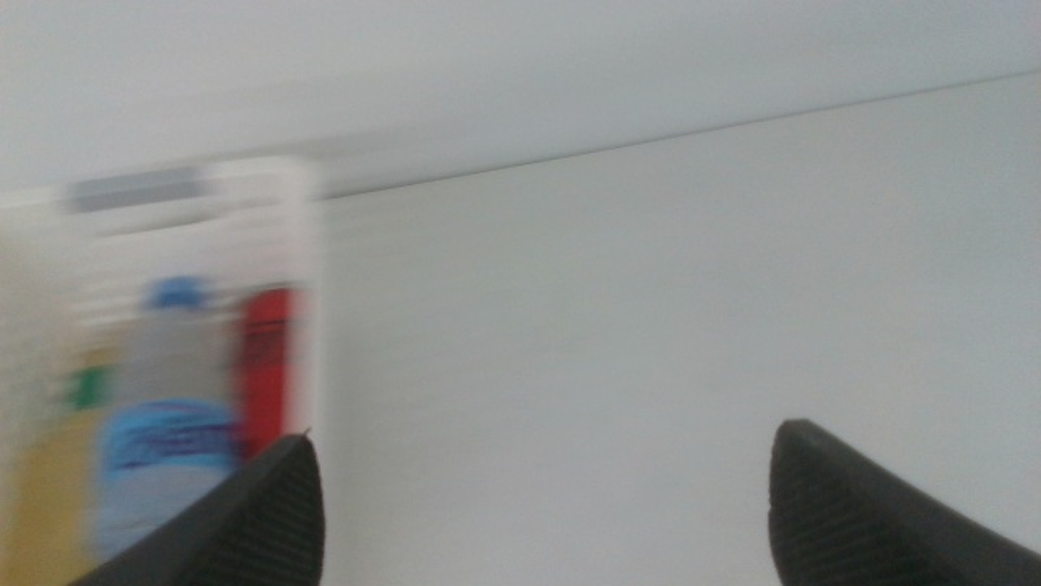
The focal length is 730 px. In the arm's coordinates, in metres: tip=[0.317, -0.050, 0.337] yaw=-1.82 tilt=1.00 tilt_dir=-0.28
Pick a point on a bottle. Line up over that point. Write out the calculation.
Bottle: at (168, 458)
Spot straight below the gripper: below the image
Offset right in the image ≈ -0.165 m
Offset up in the image ≈ 0.099 m
Image right, in the arm's axes = (cos(yaw), sin(yaw)) = (cos(-1.82), sin(-1.82)) = (-0.247, -0.969)
Image up, in the arm's axes = (-sin(yaw), cos(yaw)) = (0.969, -0.247)
Move = offset right · image right + offset up · image up = -0.165 · (-0.247, -0.969) + 0.099 · (0.969, -0.247) = (0.137, 0.135) m
New position = tip + move = (0.317, -0.050) + (0.137, 0.135) = (0.454, 0.085) m
Distance to move = √(0.137² + 0.135²) = 0.192 m
Lined up before the move (within 0.02 m)? 0.192 ≥ 0.02, so no
